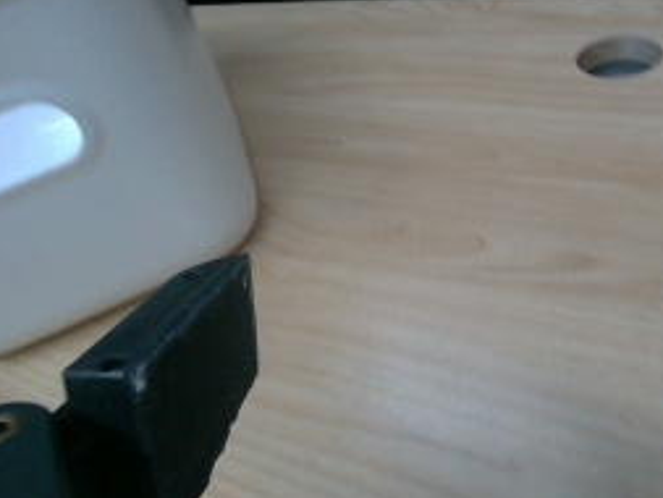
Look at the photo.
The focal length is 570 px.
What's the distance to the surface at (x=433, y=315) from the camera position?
The depth is 23.5 cm.
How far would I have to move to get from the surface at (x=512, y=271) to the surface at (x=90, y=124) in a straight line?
Estimated: 17.9 cm.
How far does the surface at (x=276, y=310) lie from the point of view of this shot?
Approximately 26.8 cm.
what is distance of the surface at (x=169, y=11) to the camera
It's about 24.1 cm away.
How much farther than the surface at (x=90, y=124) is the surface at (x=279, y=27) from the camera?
Depth difference is 27.5 cm.
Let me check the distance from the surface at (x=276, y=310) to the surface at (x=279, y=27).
About 32.9 cm.
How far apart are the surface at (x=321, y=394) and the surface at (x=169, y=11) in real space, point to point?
Roughly 16.4 cm in a straight line.
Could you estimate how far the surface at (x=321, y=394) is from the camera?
Maybe 22.7 cm.
